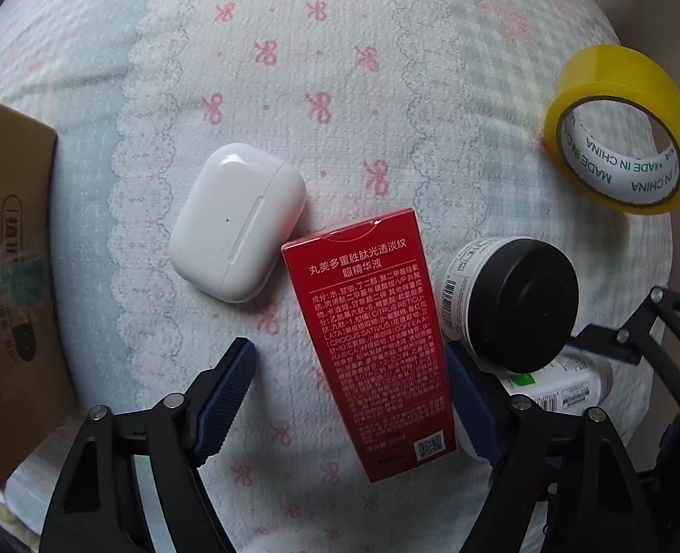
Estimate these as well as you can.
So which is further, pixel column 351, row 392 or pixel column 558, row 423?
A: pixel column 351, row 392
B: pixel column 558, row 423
A
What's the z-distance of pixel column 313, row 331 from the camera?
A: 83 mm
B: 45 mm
A
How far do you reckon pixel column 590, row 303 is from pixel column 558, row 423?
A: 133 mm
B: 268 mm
A
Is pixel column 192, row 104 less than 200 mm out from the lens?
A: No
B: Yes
B
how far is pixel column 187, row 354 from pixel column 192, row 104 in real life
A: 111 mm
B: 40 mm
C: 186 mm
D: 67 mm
A
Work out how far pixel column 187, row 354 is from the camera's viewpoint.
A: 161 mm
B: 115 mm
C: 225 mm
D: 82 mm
B
